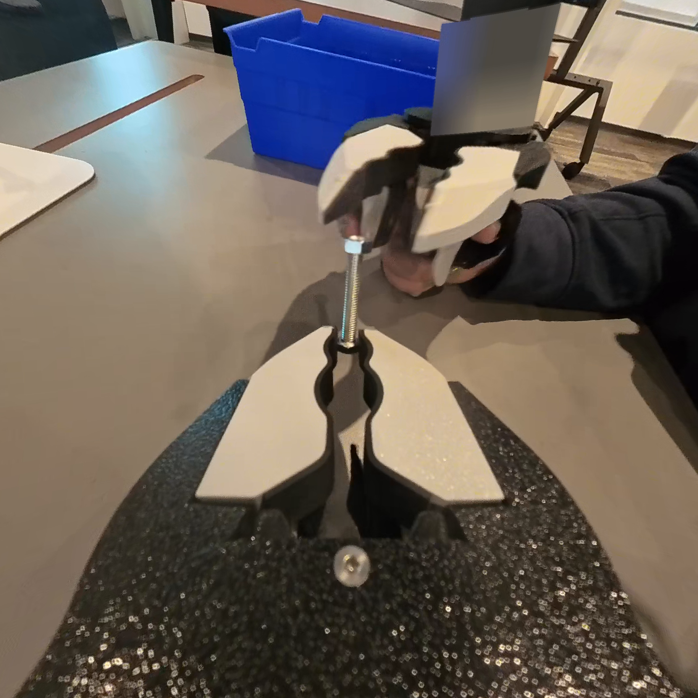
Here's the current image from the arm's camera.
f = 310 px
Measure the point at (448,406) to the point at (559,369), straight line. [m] 0.185
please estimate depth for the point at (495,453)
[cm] 7.3
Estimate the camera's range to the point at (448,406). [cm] 8.6
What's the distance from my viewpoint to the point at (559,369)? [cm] 22.2
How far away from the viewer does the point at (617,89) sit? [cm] 292.7
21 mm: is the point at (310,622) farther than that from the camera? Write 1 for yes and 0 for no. 1
